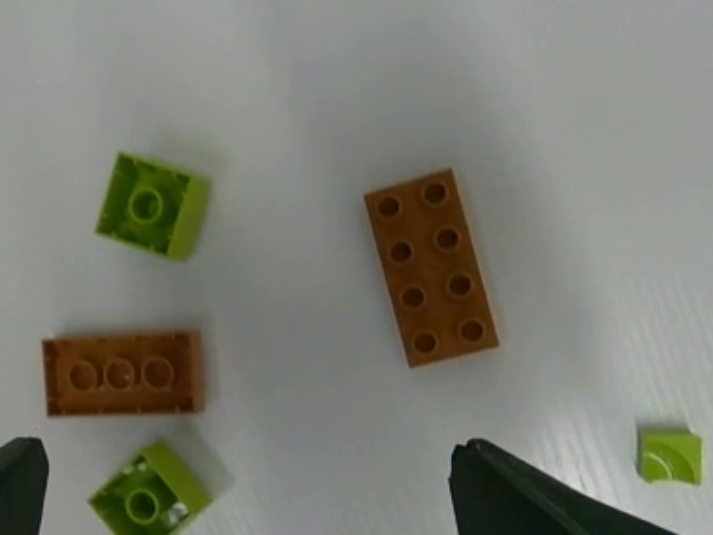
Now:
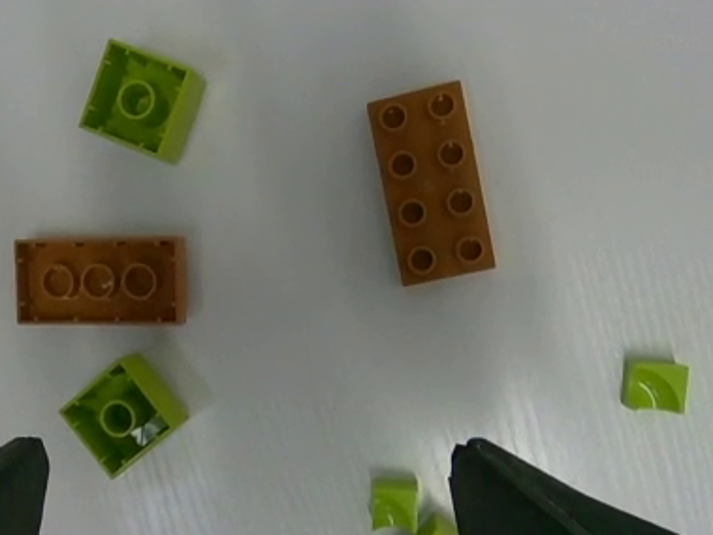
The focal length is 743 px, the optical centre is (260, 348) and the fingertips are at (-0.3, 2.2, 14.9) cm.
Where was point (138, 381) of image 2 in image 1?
[159, 470]
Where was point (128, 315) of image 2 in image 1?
[149, 406]
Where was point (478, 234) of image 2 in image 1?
[479, 314]
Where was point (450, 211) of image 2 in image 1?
[449, 294]
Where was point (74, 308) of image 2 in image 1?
[98, 400]
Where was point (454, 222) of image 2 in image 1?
[454, 305]
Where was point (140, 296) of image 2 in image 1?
[159, 387]
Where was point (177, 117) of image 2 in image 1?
[184, 219]
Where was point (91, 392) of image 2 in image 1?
[116, 481]
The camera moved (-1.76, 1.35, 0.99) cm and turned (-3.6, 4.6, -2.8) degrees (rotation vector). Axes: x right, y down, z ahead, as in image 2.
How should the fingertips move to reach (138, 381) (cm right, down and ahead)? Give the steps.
Same point in image 1: (159, 470)
Lens distortion: small
Corrected for the turn = (159, 470) rotated by (3.6, -4.6, 2.8) degrees = (94, 417)
Parallax in x = 94 - 138 = -44 px
Pixels from centre = 94 - 260 = -166 px
Depth = (focal length · move right - pixels from centre · move ahead) / parallax = (743 · (-1.76) - (-166) · 0.99) / (-44) = (-1307.68 - (-164.34)) / (-44) = -1143.34 / (-44) = 26.0 cm
Right of the camera = (x - centre x) · depth / focal length = (138 - 260) · 26.0 / 743 = -4.3 cm
Down from the camera = (y - centre y) · depth / focal length = (381 - 348) · 26.0 / 743 = 1.2 cm
From the fingertips = (right, down, depth) - fingertips = (-4.3, 1.2, 26.0) - (-0.3, 2.2, 14.9) = (-4.0, -1.0, 11.1) cm
Between the fingers? no
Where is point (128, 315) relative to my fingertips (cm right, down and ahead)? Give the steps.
Same point in image 1: (149, 406)
Lens distortion: small
Corrected for the turn = (149, 406) rotated by (3.6, -4.6, 2.8) degrees = (86, 353)
Parallax in x = 86 - 128 = -42 px
Pixels from centre = 86 - 260 = -174 px
Depth = (focal length · move right - pixels from centre · move ahead) / parallax = (743 · (-1.76) - (-174) · 0.99) / (-42) = (-1307.68 - (-172.26)) / (-42) = -1135.42 / (-42) = 27.0 cm
Right of the camera = (x - centre x) · depth / focal length = (128 - 260) · 27.0 / 743 = -4.8 cm
Down from the camera = (y - centre y) · depth / focal length = (315 - 348) · 27.0 / 743 = -1.2 cm
From the fingertips = (right, down, depth) - fingertips = (-4.8, -1.2, 27.0) - (-0.3, 2.2, 14.9) = (-4.5, -3.4, 12.1) cm
Between the fingers? no
